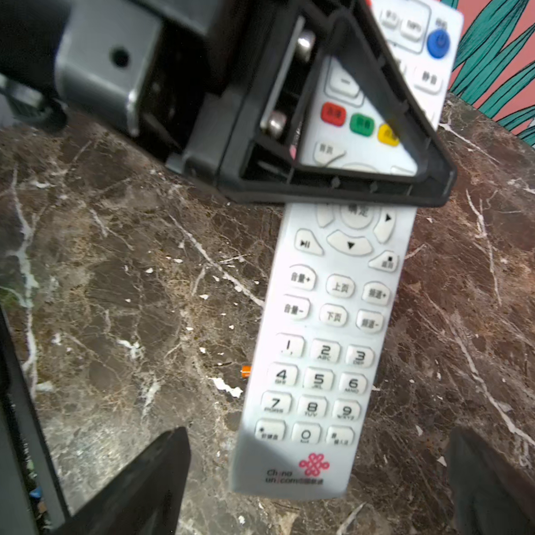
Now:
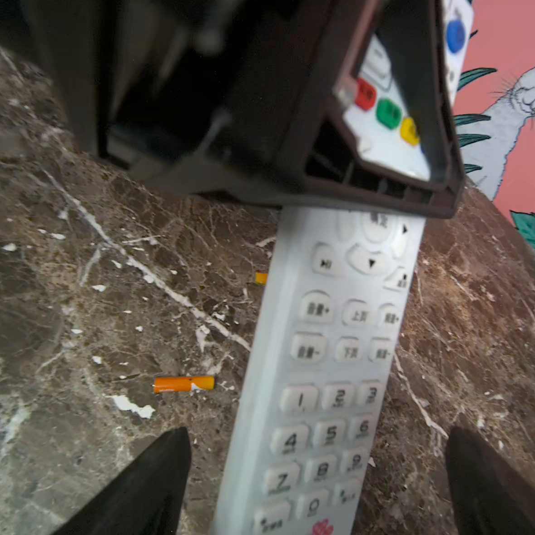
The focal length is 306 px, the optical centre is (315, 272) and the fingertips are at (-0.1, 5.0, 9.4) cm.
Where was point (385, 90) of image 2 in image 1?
[358, 106]
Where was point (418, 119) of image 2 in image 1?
[393, 124]
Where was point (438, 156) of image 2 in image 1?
[417, 152]
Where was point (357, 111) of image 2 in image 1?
[331, 127]
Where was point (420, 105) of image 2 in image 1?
[390, 113]
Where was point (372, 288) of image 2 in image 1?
[356, 266]
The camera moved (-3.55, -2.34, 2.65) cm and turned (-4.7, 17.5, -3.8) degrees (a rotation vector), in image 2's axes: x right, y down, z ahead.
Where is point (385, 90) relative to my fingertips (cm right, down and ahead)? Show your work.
Same point in image 1: (358, 106)
Lens distortion: small
With the camera's turn undone = (358, 106) rotated by (4.7, -17.5, 3.8) degrees = (276, 72)
Parallax in x = 276 - 385 = -109 px
Pixels from centre = 276 - 315 = -39 px
Depth = (focal length × move right - pixels from centre × move ahead) / parallax = (306 × (-3.55) - (-39) × 2.65) / (-109) = (-1086.3 - (-103.35)) / (-109) = -982.95 / (-109) = 9.0 cm
Right of the camera ≈ 2.1 cm
Down from the camera ≈ -5.1 cm
Offset = (right, down, depth) - fingertips = (2.1, -5.1, 9.0) - (-0.1, 5.0, 9.4) = (2.2, -10.1, -0.4) cm
Between the fingers? no
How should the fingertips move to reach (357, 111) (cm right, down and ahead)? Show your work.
Same point in image 1: (331, 127)
Lens distortion: small
With the camera's turn undone = (331, 127) rotated by (4.7, -17.5, 3.8) degrees = (246, 89)
Parallax in x = 246 - 357 = -111 px
Pixels from centre = 246 - 315 = -69 px
Depth = (focal length × move right - pixels from centre × move ahead) / parallax = (306 × (-3.55) - (-69) × 2.65) / (-111) = (-1086.3 - (-182.85)) / (-111) = -903.45 / (-111) = 8.1 cm
Right of the camera ≈ 1.1 cm
Down from the camera ≈ -4.0 cm
Offset = (right, down, depth) - fingertips = (1.1, -4.0, 8.1) - (-0.1, 5.0, 9.4) = (1.2, -9.0, -1.3) cm
Between the fingers? no
